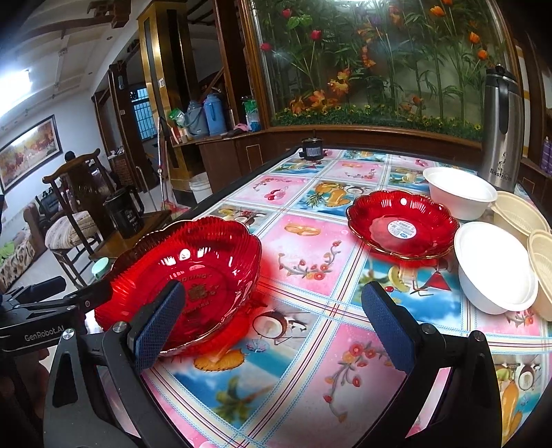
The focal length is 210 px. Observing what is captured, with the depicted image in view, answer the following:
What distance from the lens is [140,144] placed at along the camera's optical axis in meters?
2.95

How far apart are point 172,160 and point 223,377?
2.29 m

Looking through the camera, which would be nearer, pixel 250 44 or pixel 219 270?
pixel 219 270

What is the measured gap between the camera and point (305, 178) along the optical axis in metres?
0.45

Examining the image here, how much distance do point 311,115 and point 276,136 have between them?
290mm

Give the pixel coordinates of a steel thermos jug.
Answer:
[502,131]

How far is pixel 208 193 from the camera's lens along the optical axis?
1892 mm

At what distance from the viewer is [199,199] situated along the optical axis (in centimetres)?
195.4

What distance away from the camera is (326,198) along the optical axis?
364mm

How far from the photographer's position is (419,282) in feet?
0.59

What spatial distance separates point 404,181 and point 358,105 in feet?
3.20

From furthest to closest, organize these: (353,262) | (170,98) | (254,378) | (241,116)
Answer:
(170,98) → (241,116) → (353,262) → (254,378)

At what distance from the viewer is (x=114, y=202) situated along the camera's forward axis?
82.2cm

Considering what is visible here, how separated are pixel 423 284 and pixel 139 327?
0.24m

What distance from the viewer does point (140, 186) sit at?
10.012ft

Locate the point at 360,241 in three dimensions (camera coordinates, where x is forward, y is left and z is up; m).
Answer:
(0.255, -0.110, -0.020)

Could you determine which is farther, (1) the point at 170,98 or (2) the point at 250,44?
(1) the point at 170,98

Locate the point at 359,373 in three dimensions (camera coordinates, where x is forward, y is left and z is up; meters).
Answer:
(0.124, -0.066, -0.113)

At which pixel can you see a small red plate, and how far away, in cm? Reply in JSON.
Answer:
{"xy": [402, 224], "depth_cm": 26.3}
